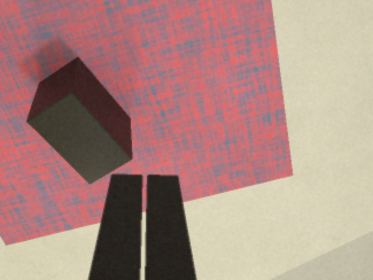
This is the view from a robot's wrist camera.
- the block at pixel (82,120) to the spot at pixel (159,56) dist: 6.1 cm.
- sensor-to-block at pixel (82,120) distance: 21.5 cm.
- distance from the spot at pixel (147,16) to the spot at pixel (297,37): 8.7 cm.
